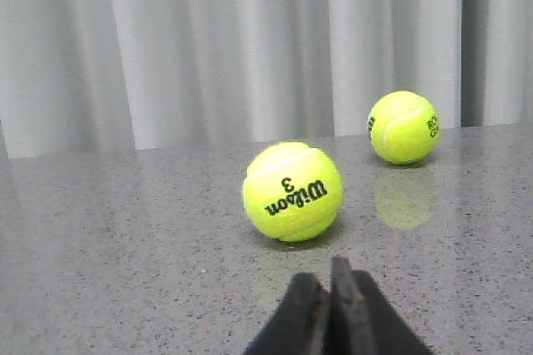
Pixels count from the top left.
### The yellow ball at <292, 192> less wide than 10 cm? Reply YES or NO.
YES

